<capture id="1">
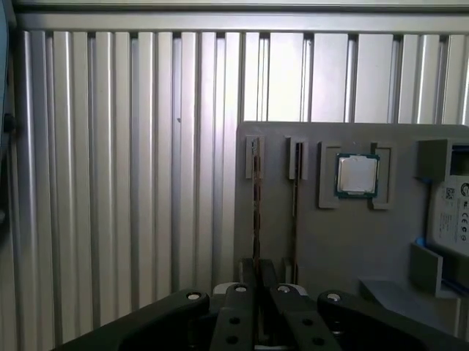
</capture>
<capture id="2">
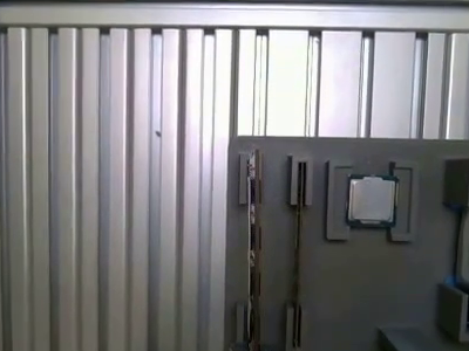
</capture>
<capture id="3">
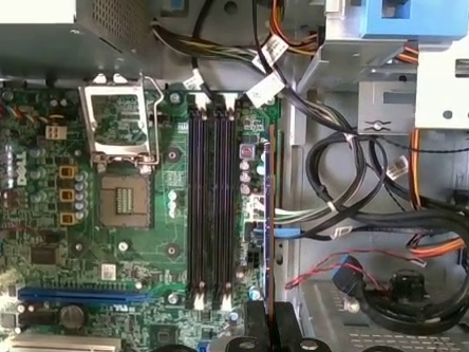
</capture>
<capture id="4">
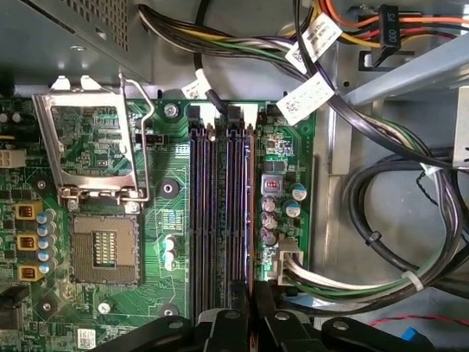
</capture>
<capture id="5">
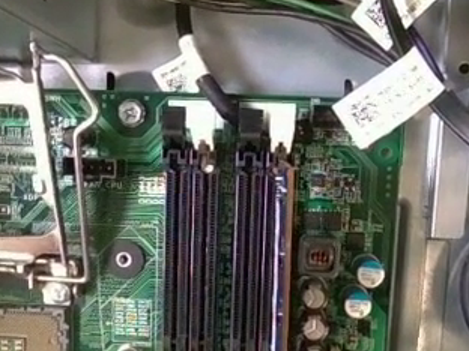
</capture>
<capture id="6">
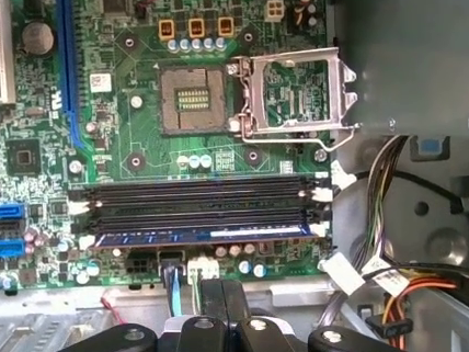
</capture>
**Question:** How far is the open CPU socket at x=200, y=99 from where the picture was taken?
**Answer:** Approximately 272 millimetres.

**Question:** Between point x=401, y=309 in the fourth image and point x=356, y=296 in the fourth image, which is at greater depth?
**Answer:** Point x=401, y=309 in the fourth image.

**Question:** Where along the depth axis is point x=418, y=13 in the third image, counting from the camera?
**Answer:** Approximately 158 millimetres.

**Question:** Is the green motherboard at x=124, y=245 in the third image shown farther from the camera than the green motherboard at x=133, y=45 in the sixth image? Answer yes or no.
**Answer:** Yes.

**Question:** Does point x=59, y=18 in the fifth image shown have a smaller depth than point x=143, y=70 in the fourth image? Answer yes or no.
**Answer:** Yes.

